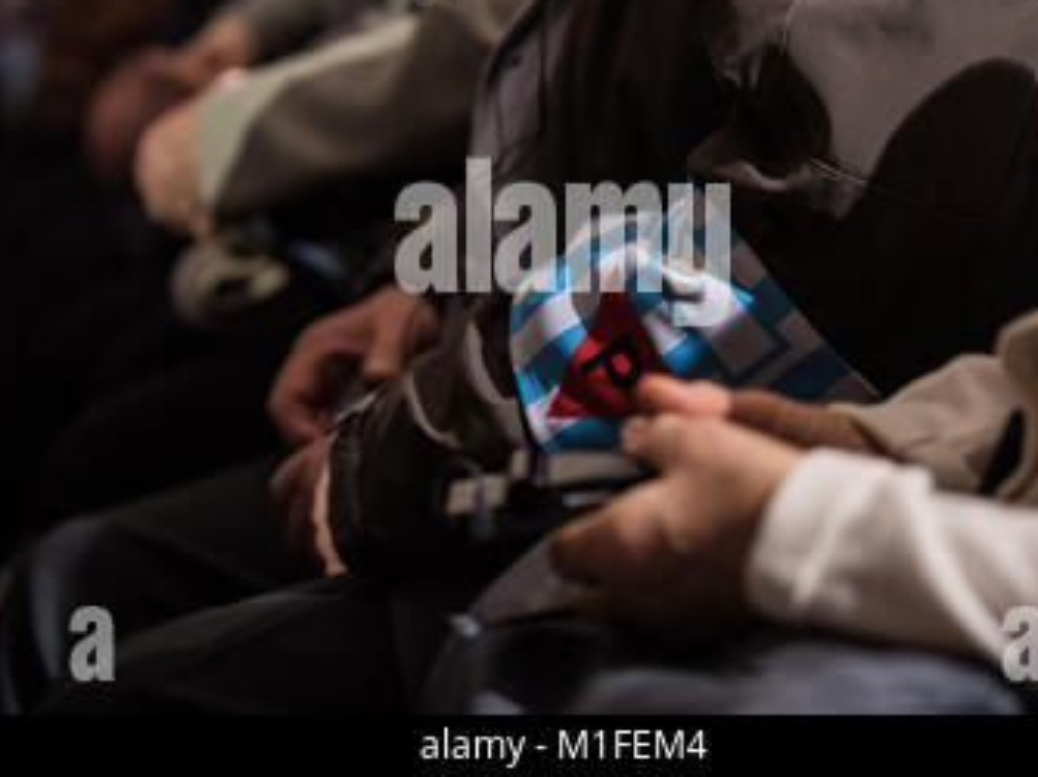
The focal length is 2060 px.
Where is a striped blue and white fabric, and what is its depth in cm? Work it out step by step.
Location: (657, 331)
Opposite edges: (511, 337), (812, 327)
Size in the image = sqrt((812 - 511)^2 + (337 - 327)^2) = 301 px
Physical size: about 17.9 cm
Distance = focal length * physical size / size in the image = 2060 * 17.9 / 301 = 122.5 cm
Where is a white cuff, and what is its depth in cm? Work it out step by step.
Location: (809, 529)
Opposite edges: (756, 610), (856, 458)
Size in the image = sqrt((856 - 756)^2 + (610 - 458)^2) = 182 px
Physical size: about 8.8 cm
Distance = focal length * physical size / size in the image = 2060 * 8.8 / 182 = 99.6 cm
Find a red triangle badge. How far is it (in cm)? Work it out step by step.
Location: (607, 365)
Opposite edges: (579, 418), (635, 309)
Size in the image = sqrt((635 - 579)^2 + (418 - 309)^2) = 123 px
Physical size: about 7.3 cm
Distance = focal length * physical size / size in the image = 2060 * 7.3 / 123 = 122.3 cm
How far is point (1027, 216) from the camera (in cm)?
120.8
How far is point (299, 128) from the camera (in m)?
1.681
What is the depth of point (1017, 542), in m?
0.979
